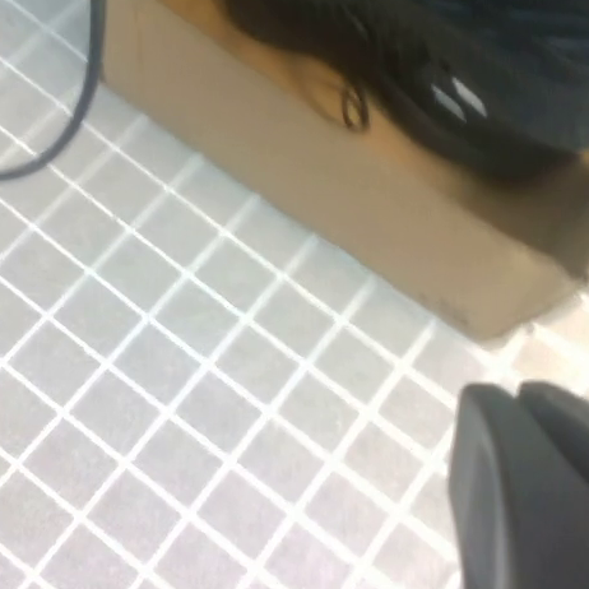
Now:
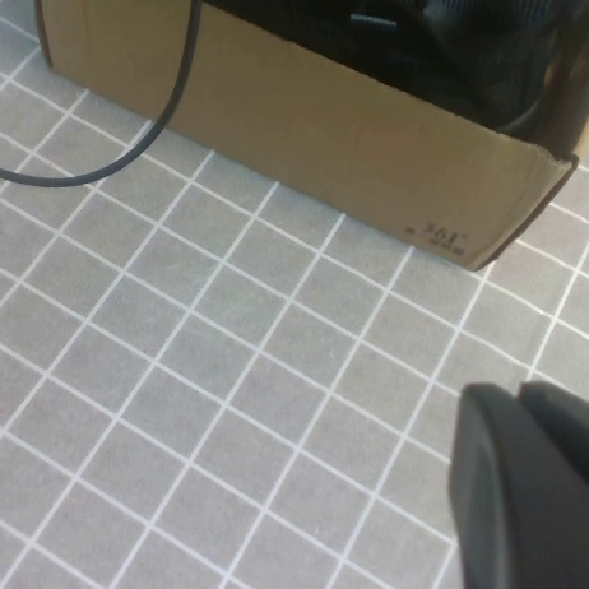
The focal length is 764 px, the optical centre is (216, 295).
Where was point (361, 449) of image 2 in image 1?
[353, 525]
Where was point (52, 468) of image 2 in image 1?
[58, 506]
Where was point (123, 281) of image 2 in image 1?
[146, 326]
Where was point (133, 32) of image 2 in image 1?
[186, 89]
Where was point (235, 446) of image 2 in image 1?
[233, 507]
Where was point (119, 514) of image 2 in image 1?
[115, 559]
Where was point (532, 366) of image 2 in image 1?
hidden
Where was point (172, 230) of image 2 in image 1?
[200, 279]
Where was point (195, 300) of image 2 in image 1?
[214, 354]
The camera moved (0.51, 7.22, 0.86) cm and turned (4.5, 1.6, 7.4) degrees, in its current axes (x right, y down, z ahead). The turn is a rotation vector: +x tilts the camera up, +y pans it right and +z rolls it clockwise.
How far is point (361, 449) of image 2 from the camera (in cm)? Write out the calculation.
Match in image 1: (353, 525)
Lens distortion: small
With the camera's turn undone = (353, 525) rotated by (-4.5, -1.6, -7.4) degrees = (367, 572)
Disparity in y = 572 - 449 = 123 px
Pixels from centre = 572 - 295 = 277 px
Depth = (focal length · move down - pixels from centre · move ahead) / disparity = (764 · 7.22 - 277 · 0.86) / 123 = (5516.08 - 238.22) / 123 = 5277.86 / 123 = 42.9 cm
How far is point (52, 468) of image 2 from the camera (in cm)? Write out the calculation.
Match in image 1: (58, 506)
Lens distortion: small
With the camera's turn undone = (58, 506) rotated by (-4.5, -1.6, -7.4) degrees = (65, 594)
Disparity in y = 594 - 468 = 126 px
Pixels from centre = 594 - 295 = 299 px
Depth = (focal length · move down - pixels from centre · move ahead) / disparity = (764 · 7.22 - 299 · 0.86) / 126 = (5516.08 - 257.14) / 126 = 5258.94 / 126 = 41.7 cm
